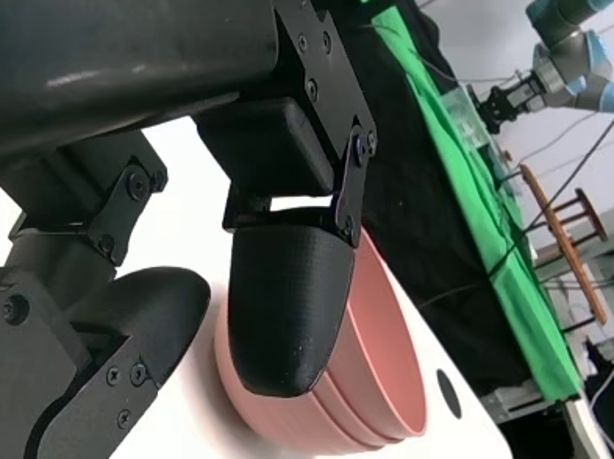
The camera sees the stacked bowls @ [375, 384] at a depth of 26.9 cm.
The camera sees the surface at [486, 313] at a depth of 114.6 cm.
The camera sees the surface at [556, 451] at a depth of 151.7 cm.
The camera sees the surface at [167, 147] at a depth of 39.0 cm.
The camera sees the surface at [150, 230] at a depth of 32.8 cm.
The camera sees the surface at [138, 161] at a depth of 13.6 cm.
